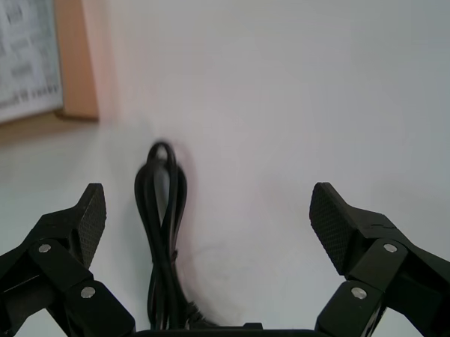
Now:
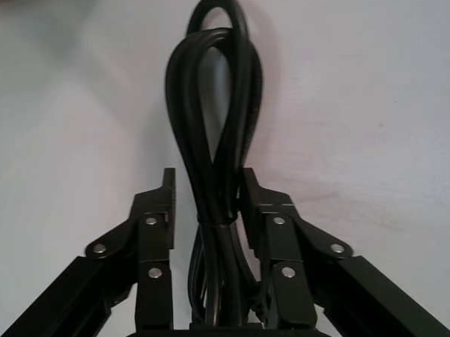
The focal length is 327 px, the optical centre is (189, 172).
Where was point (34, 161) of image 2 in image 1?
hidden
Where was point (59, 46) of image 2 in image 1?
[67, 165]
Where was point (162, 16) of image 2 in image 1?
[125, 152]
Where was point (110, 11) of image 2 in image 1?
[97, 148]
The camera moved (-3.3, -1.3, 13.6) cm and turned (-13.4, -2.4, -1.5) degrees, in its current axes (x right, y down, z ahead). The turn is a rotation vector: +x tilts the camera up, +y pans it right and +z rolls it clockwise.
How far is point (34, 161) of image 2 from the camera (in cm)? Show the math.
Match in image 1: hidden, so can't triangulate
Estimated depth ~ 24.4 cm
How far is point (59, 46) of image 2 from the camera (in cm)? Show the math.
Match in image 1: (67, 165)
Lens distortion: small
Without the rotation = (67, 165) rotated by (13.4, 2.4, 1.5) degrees = (80, 84)
Parallax in y = 84 - 46 = 38 px
Pixels from centre = 84 - 172 = -88 px
Depth = (focal length * move down - pixels from centre * move ahead) / parallax = (327 * (-1.3) - (-88) * 13.6) / 38 = (-425.1 - (-1196.8)) / 38 = 771.7 / 38 = 20.3 cm
